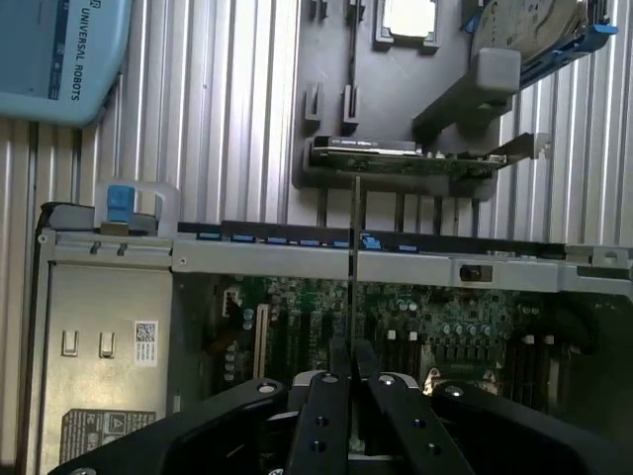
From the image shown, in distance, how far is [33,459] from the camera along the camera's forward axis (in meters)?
0.211

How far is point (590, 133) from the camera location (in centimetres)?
41.1

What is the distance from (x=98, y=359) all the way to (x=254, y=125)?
25.3 cm

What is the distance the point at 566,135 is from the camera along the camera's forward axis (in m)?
0.408

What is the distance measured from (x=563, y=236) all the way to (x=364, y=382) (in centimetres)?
38.9

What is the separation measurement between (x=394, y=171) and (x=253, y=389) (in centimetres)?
29.1

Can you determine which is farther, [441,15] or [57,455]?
[441,15]

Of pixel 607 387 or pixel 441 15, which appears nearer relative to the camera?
pixel 607 387

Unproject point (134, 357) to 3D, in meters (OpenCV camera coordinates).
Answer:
(-0.101, 0.065, 0.216)

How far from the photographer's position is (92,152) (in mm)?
369

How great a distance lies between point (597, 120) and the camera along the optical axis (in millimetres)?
411

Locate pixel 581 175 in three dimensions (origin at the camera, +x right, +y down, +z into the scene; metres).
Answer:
(0.282, -0.071, 0.410)

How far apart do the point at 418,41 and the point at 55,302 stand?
1.231 feet

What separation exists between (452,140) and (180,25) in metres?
0.291

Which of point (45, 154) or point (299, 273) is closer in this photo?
point (299, 273)

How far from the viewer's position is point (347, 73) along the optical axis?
382 mm

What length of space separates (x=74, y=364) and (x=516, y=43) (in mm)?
386

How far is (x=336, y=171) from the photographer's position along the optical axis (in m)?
0.364

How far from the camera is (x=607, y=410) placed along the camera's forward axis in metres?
0.326

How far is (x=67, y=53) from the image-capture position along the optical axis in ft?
1.089

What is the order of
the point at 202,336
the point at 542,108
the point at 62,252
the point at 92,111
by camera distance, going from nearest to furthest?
1. the point at 62,252
2. the point at 202,336
3. the point at 92,111
4. the point at 542,108

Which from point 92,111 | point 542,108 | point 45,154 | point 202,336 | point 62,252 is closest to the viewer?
point 62,252

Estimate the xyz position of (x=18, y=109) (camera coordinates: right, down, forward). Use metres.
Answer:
(-0.256, -0.114, 0.331)
